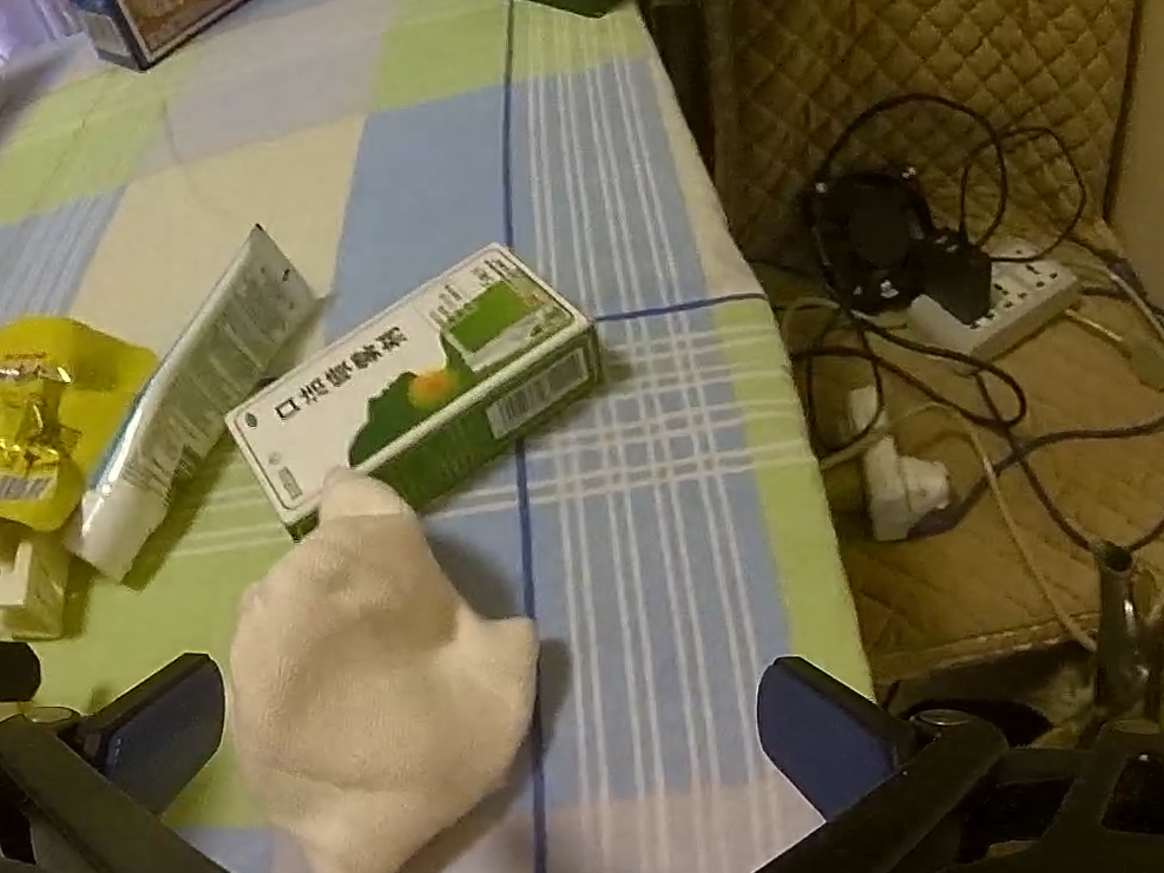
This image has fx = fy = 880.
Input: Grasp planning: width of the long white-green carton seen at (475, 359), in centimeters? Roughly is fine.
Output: Best guess: 6 cm.
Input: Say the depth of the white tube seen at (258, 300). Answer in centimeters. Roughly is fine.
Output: 32 cm, roughly.
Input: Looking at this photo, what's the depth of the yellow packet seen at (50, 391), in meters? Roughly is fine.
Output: It's roughly 0.31 m from the lens.
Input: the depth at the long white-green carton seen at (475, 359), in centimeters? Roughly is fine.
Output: Maybe 28 cm.
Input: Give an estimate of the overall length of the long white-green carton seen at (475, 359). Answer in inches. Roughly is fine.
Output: About 4 in.
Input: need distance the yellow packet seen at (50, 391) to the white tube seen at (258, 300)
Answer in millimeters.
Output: About 89 mm apart.
